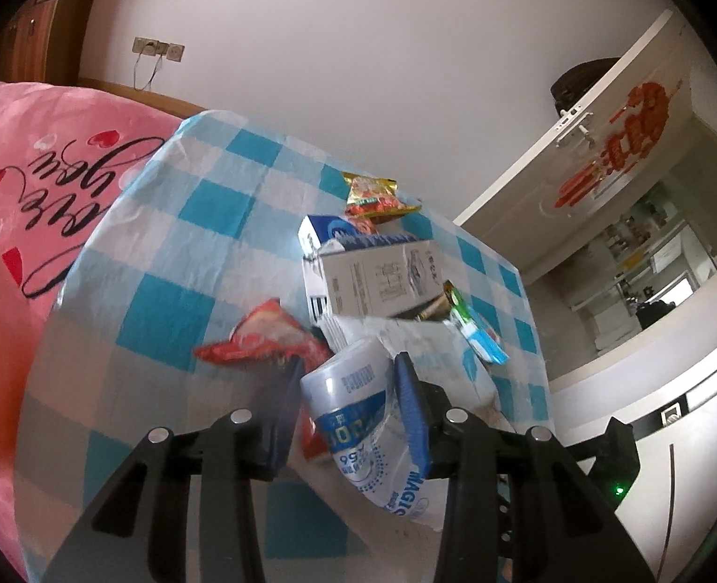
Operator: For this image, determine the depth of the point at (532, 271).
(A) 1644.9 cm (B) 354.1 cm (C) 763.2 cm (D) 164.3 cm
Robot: (D)
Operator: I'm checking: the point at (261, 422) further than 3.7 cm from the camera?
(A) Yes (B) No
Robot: (A)
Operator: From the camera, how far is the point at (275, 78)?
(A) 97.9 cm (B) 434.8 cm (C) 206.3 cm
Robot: (A)
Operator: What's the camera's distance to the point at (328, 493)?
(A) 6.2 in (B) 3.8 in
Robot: (A)
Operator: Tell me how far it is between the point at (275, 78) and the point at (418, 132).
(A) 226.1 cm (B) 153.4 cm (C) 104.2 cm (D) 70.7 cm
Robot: (D)
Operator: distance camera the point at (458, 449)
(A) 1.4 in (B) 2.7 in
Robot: (B)
